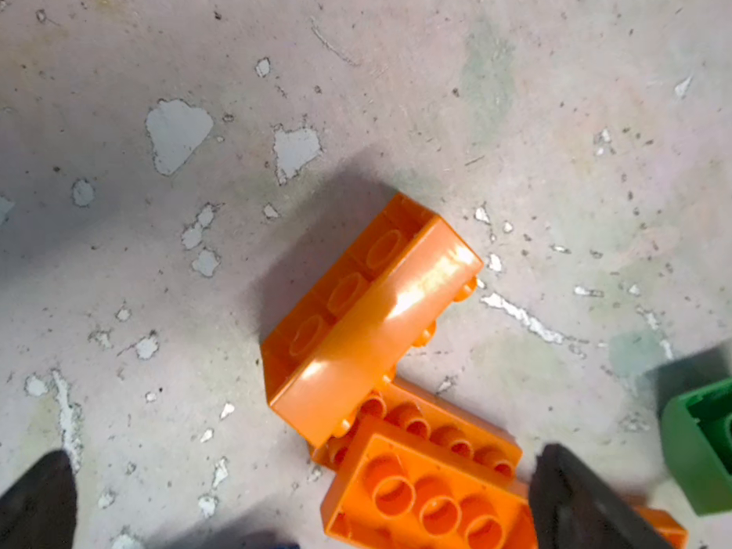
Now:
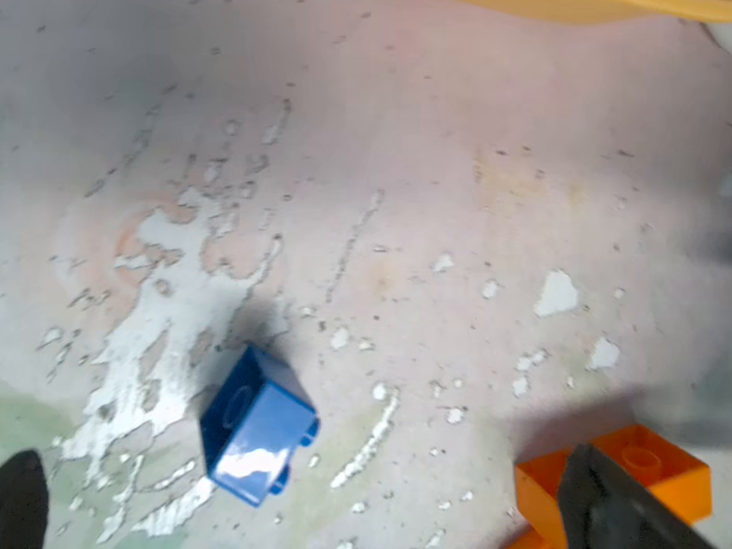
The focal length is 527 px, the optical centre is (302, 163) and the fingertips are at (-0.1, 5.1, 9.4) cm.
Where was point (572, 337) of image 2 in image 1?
[236, 163]
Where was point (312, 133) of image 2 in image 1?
out of view
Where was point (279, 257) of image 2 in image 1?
out of view
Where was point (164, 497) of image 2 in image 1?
out of view
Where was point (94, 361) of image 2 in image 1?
out of view
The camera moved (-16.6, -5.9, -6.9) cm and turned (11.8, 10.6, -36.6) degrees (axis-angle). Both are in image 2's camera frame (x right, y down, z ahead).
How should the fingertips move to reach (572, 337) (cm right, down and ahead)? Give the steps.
Same point in image 1: (236, 163)
Lens distortion: small
With the camera's turn undone = (236, 163) rotated by (-11.8, -10.6, 36.6) degrees = (118, 195)
Shift in x = 118 − 572 = -454 px
Pixels from centre = 118 − 302 = -184 px
Depth = (focal length × move right − pixels from centre × move ahead) / shift = (527 × (-16.6) − (-184) × (-6.9)) / (-454) = (-8748.2 − 1269.6) / (-454) = -10017.8 / (-454) = 22.1 cm
Right of the camera ≈ 11.4 cm
Down from the camera ≈ 6.7 cm
Offset = (right, down, depth) − fingertips = (11.4, 6.7, 22.1) − (-0.1, 5.1, 9.4) = (11.5, 1.6, 12.7) cm
Would closing now pinch that exact spot? no
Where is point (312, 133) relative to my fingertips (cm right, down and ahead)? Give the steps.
Same point in image 1: out of view, so can't triangulate
Estimated depth ≈ 18.9 cm
Right of the camera = (x − centre x) × depth / focal length = (312 − 302) × 18.9 / 527 = 0.4 cm
Down from the camera = (y − centre y) × depth / focal length = (133 − 163) × 18.9 / 527 = -1.1 cm
Offset = (right, down, depth) − fingertips = (0.4, -1.1, 18.9) − (-0.1, 5.1, 9.4) = (0.5, -6.2, 9.5) cm
Would closing now pinch that exact spot? no
